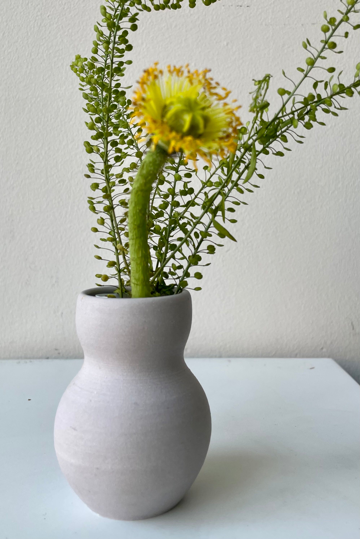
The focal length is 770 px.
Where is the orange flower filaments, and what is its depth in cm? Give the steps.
Position in the image: (185, 112)
Endpoints: (139, 83), (235, 142)
Span in pixels = sqrt((235 - 139)**2 + (142 - 83)**2) = 113 px
Real span ~ 5.8 cm
Depth = focal length * real span / span in pixels = 770 * 5.8 / 113 = 39.5 cm
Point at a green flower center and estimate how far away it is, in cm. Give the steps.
Position in the image: (187, 115)
Endpoints: (162, 114), (208, 116)
Span in pixels = sqrt((208 - 162)**2 + (116 - 114)**2) = 46 px
Real span ~ 2.3 cm
Depth = focal length * real span / span in pixels = 770 * 2.3 / 46 = 38.5 cm
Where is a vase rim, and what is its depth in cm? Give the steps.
Position in the image: (112, 289)
Endpoints: (80, 293), (189, 294)
Span in pixels = sqrt((189 - 80)**2 + (294 - 293)**2) = 109 px
Real span ~ 6.8 cm
Depth = focal length * real span / span in pixels = 770 * 6.8 / 109 = 48.0 cm
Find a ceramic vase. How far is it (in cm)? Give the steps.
Position in the image: (132, 406)
Endpoints: (130, 519), (135, 300)
Span in pixels = sqrt((135 - 130)**2 + (519 - 300)**2) = 219 px
Real span ~ 12.6 cm
Depth = focal length * real span / span in pixels = 770 * 12.6 / 219 = 44.3 cm
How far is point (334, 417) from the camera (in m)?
0.620
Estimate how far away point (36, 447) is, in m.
0.558
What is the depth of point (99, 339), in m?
0.439
